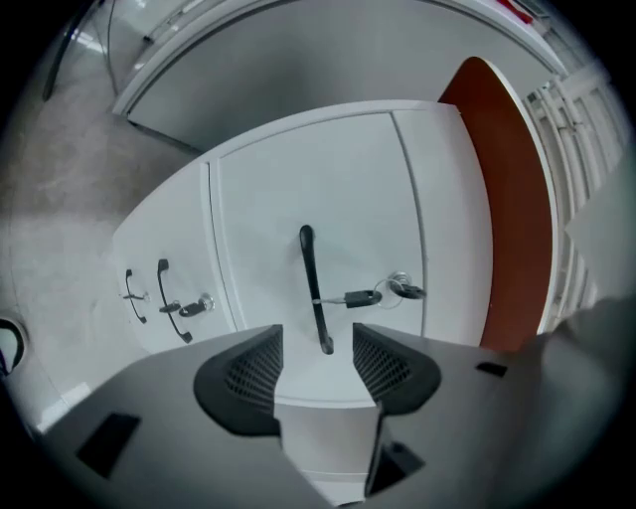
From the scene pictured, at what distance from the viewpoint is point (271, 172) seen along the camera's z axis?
10.2 cm

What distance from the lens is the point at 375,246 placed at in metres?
0.098

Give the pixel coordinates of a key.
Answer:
[402, 288]

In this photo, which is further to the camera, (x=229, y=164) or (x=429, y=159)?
(x=229, y=164)

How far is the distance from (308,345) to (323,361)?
0.071 ft

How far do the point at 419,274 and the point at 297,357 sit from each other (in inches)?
4.91

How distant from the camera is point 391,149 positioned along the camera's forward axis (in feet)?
0.292

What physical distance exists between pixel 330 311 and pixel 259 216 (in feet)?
0.294

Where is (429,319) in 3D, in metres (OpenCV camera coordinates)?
(0.086, 0.052, 0.098)

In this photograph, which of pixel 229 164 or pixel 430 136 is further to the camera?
pixel 229 164

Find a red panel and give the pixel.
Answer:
(507, 199)

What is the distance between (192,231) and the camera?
12.1 cm

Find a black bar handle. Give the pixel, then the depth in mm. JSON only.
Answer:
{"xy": [309, 268], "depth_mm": 102}

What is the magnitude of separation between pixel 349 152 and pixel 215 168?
0.115m

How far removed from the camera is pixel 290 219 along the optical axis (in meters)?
0.104

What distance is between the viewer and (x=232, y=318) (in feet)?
0.413

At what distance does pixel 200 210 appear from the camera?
116 mm

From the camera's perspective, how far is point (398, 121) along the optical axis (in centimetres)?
8.5

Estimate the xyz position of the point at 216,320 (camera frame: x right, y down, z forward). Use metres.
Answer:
(-0.107, 0.070, 0.129)
